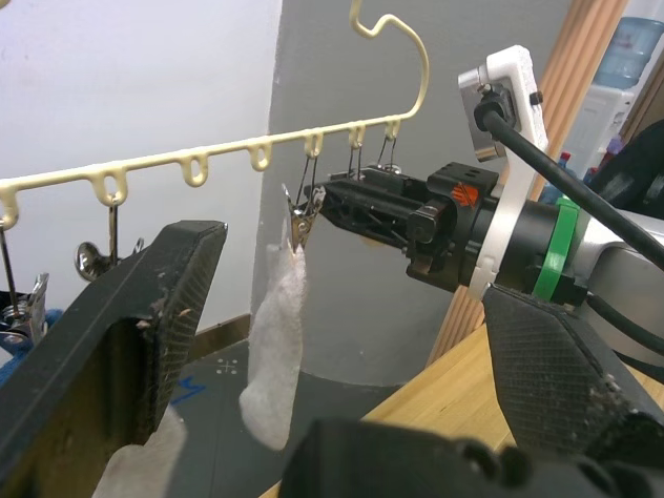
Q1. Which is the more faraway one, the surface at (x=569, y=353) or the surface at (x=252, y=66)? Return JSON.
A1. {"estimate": "surface at (x=252, y=66)"}

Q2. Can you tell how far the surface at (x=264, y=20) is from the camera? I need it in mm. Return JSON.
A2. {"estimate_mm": 862}

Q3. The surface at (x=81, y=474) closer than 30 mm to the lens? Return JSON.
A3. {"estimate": false}

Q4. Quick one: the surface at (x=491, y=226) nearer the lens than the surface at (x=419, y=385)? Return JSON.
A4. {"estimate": true}

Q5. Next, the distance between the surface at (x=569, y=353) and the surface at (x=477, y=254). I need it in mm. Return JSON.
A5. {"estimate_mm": 113}

